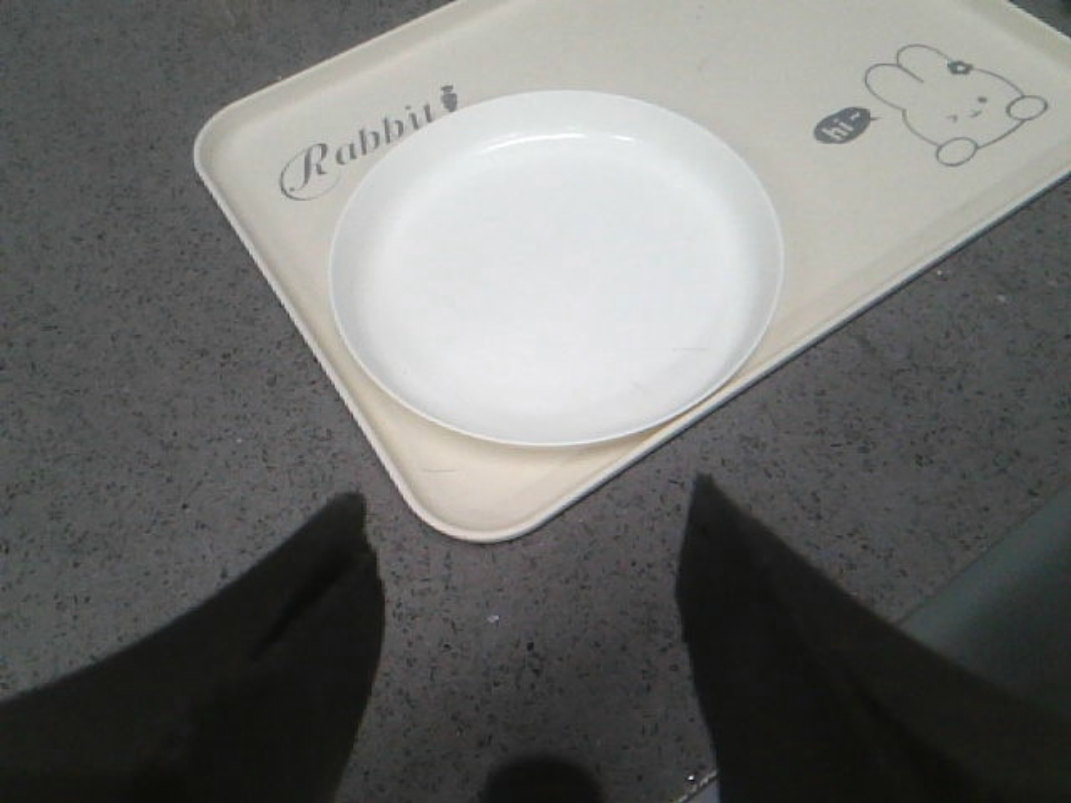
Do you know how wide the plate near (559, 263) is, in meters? Roughly 0.183m
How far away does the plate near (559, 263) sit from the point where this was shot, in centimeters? Roughly 35.3cm
